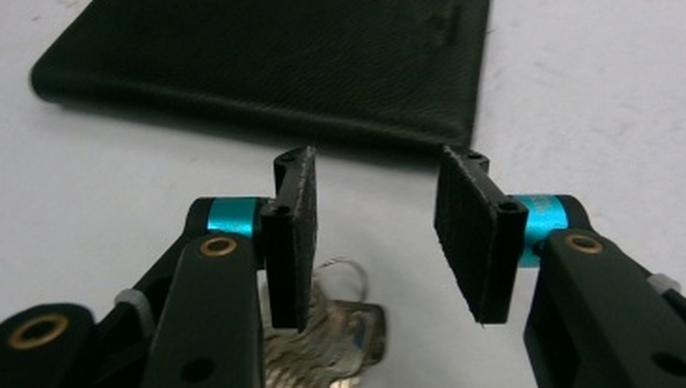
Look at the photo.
Along the camera's viewing axis, pixel column 435, row 310 is 0.133 m out.
The depth of pixel column 591, row 147 is 0.159 m.
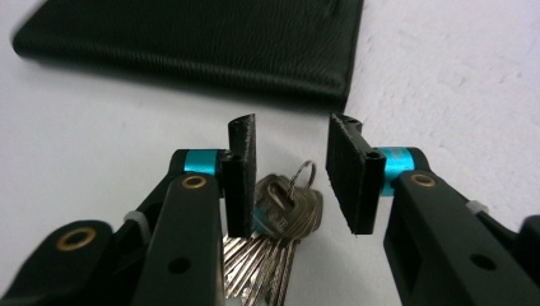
Along the camera's viewing axis, pixel column 136, row 156 is 0.140 m out.
The depth of pixel column 97, row 46 is 0.150 m.
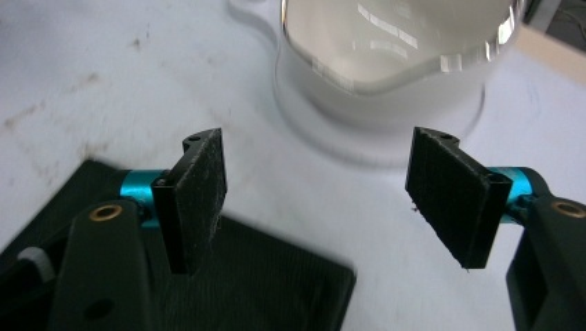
Along the camera's viewing axis, pixel column 249, row 268 is 0.164 m out.
The depth of pixel column 129, row 189 is 0.080 m.
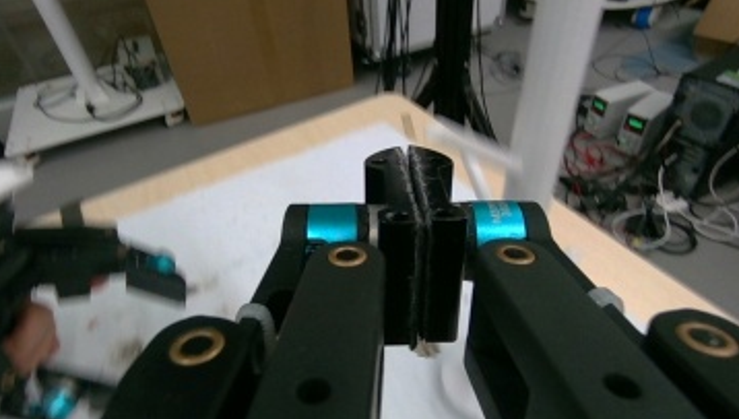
Along the camera's viewing axis, pixel column 85, row 83 is 1.956 m out.
The depth of pixel column 261, row 197 is 0.486 m.
